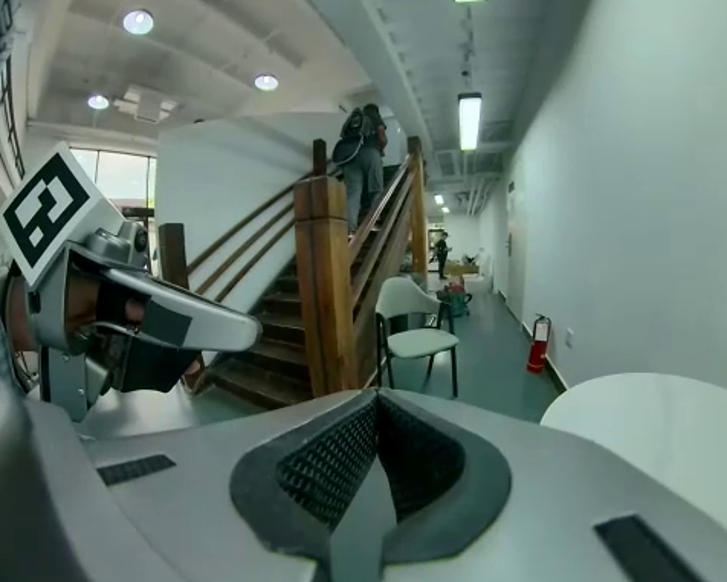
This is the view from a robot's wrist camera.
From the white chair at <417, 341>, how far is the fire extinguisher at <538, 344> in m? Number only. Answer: 1.02
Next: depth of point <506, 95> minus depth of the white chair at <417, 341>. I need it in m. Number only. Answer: 0.35
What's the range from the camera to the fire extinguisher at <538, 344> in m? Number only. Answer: 1.50
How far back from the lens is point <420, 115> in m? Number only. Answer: 2.24
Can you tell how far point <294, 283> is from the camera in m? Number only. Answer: 2.33
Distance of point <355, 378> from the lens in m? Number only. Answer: 1.03
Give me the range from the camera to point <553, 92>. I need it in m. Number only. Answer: 1.01
